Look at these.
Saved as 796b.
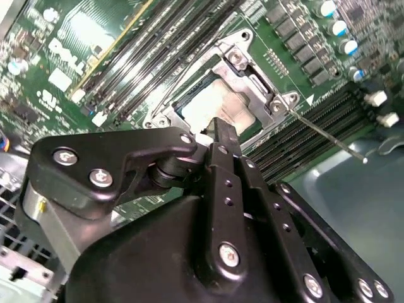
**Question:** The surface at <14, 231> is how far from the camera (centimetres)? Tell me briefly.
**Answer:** 21.0 cm or so.

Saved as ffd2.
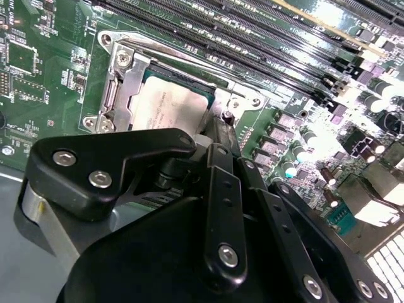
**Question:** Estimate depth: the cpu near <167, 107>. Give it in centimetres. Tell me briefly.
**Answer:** 15.2 cm.

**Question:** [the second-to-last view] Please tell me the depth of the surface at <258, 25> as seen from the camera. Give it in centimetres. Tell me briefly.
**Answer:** Close to 15.9 cm.

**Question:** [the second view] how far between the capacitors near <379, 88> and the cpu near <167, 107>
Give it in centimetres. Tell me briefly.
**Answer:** Roughly 12.6 cm.

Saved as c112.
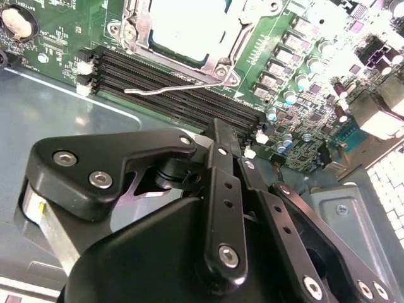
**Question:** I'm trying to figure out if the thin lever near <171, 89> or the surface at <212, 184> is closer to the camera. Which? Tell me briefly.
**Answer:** the surface at <212, 184>

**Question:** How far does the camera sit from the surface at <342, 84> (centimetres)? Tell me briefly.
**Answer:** Depth: 18.5 cm.

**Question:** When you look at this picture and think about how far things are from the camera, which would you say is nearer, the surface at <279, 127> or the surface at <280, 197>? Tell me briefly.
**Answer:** Closer: the surface at <280, 197>

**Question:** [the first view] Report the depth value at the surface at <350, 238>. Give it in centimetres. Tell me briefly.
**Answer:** 15.4 cm from the camera.

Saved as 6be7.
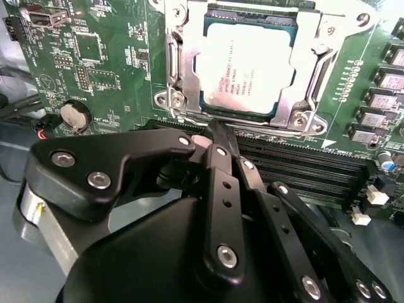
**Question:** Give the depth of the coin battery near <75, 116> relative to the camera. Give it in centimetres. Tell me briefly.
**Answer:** Approximately 17.7 cm.

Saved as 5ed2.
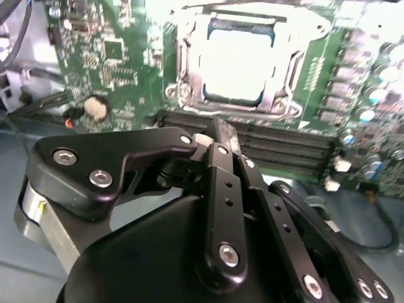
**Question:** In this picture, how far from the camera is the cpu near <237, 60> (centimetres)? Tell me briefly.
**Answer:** Depth: 16.5 cm.

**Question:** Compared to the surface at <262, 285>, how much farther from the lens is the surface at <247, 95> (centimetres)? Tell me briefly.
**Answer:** 10.9 cm, approximately.

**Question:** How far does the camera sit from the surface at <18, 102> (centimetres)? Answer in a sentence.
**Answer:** It's 24.5 cm away.

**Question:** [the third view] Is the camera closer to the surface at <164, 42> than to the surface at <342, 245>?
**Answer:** no

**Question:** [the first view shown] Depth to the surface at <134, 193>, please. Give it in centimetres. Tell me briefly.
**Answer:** Somewhere near 10.4 cm.

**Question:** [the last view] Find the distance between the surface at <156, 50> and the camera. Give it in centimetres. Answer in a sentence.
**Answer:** The camera is 18.1 cm from the surface at <156, 50>.

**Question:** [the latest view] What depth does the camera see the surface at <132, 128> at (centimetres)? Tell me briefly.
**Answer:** Around 22.6 cm.

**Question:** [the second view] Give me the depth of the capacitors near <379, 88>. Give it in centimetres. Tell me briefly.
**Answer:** 14.6 cm from the camera.

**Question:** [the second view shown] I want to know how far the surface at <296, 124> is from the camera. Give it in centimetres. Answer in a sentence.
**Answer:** It's roughly 16.3 cm from the lens.

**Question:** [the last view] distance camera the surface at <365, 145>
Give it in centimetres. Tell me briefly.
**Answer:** 18.8 cm.

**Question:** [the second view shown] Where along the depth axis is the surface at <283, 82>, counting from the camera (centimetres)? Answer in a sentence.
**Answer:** It's roughly 14.8 cm from the lens.

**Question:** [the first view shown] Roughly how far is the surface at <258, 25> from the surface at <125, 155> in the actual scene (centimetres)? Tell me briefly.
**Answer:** Approximately 12.5 cm.

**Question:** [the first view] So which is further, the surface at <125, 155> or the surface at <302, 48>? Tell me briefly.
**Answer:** The surface at <302, 48>, by depth.

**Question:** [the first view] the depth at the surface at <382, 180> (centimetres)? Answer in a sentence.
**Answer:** It's about 16.7 cm away.

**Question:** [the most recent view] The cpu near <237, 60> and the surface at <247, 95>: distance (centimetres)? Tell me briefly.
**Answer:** Estimated: 2.6 cm.

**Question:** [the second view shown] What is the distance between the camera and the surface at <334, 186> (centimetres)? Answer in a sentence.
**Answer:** The depth is 19.0 cm.

